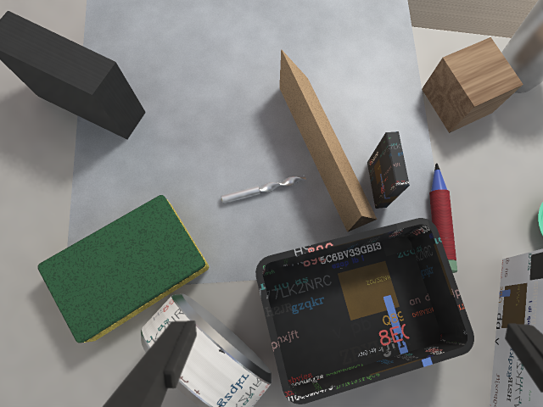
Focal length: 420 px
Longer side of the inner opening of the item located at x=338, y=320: 12.2 centimeters
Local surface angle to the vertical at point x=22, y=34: 90 degrees
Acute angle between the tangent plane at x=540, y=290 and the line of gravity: 0 degrees
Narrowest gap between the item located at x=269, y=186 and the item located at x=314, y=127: 1.3 centimeters
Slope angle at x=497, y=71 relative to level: 0 degrees
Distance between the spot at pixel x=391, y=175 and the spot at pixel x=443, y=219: 6.9 centimeters
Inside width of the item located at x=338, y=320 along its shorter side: 8.6 centimeters
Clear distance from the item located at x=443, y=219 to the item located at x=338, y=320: 0.7 centimeters
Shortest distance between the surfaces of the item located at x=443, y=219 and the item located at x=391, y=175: 3.5 centimeters
